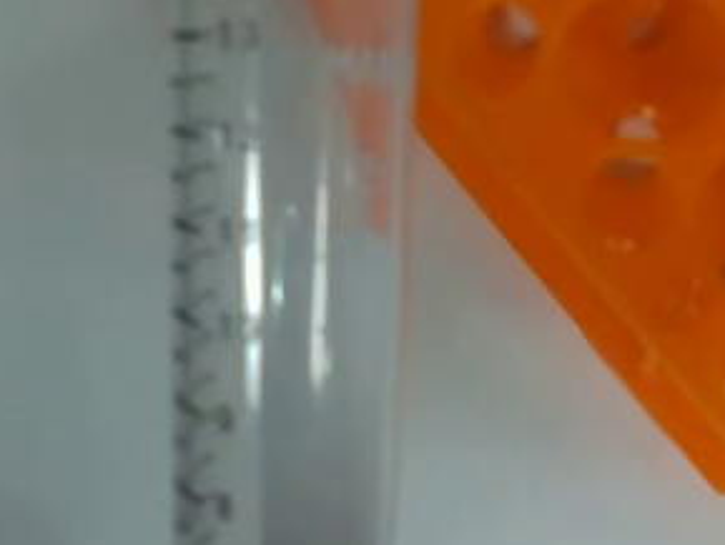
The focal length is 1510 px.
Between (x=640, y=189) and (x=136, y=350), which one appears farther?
(x=136, y=350)

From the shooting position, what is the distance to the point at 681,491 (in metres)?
0.315

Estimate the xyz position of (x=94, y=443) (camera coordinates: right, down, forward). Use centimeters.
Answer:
(-5.8, 3.7, 32.3)

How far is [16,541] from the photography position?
0.319m

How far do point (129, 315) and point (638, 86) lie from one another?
0.119 m

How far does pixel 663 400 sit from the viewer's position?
28.5 cm

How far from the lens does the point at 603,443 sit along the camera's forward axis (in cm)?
31.9

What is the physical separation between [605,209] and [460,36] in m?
0.044

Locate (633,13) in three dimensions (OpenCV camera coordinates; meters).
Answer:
(0.049, -0.047, 0.288)

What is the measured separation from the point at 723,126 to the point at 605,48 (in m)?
0.026

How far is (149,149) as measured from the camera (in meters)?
0.337

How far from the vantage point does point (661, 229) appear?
271mm

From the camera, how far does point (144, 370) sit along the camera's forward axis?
32.6cm

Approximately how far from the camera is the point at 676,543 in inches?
12.30

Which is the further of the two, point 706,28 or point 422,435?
point 422,435

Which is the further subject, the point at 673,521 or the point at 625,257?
the point at 673,521

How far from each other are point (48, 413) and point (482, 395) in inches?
3.70

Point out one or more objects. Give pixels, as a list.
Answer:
- tube (289, 342)
